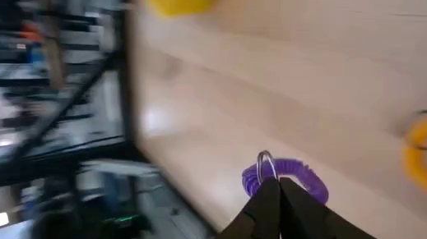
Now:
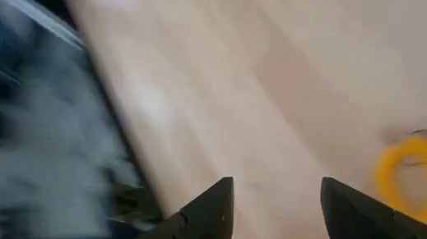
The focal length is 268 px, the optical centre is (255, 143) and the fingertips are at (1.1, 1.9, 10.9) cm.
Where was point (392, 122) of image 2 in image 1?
[394, 115]
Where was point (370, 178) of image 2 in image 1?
[405, 173]
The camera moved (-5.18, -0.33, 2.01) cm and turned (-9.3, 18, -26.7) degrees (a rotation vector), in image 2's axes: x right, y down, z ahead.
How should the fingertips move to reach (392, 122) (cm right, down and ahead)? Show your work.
Match in image 1: (394, 115)
Lens distortion: small
Corrected for the turn = (394, 115) rotated by (9.3, -18, 26.7) degrees = (310, 118)
Parallax in x = 310 - 392 = -82 px
Pixels from centre = 310 - 255 = 55 px
Depth = (focal length × move right - pixels from centre × move ahead) / parallax = (268 × (-5.18) - 55 × 2.01) / (-82) = (-1388.24 - 110.55) / (-82) = -1498.79 / (-82) = 18.3 cm
Right of the camera = (x - centre x) × depth / focal length = (392 - 255) × 18.3 / 268 = 9.4 cm
Down from the camera = (y - centre y) × depth / focal length = (122 - 143) × 18.3 / 268 = -1.4 cm
From the fingertips = (right, down, depth) - fingertips = (9.4, -1.4, 18.3) - (1.1, 1.9, 10.9) = (8.3, -3.3, 7.4) cm
Between the fingers? no
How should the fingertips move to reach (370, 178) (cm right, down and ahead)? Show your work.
Match in image 1: (405, 173)
Lens distortion: small
Corrected for the turn = (405, 173) rotated by (9.3, -18, 26.7) degrees = (293, 168)
Parallax in x = 293 - 370 = -77 px
Pixels from centre = 293 - 255 = 38 px
Depth = (focal length × move right - pixels from centre × move ahead) / parallax = (268 × (-5.18) - 38 × 2.01) / (-77) = (-1388.24 - 76.38) / (-77) = -1464.62 / (-77) = 19.0 cm
Right of the camera = (x - centre x) × depth / focal length = (370 - 255) × 19.0 / 268 = 8.2 cm
Down from the camera = (y - centre y) × depth / focal length = (178 - 143) × 19.0 / 268 = 2.5 cm
From the fingertips = (right, down, depth) - fingertips = (8.2, 2.5, 19.0) - (1.1, 1.9, 10.9) = (7.1, 0.6, 8.1) cm
Between the fingers? no
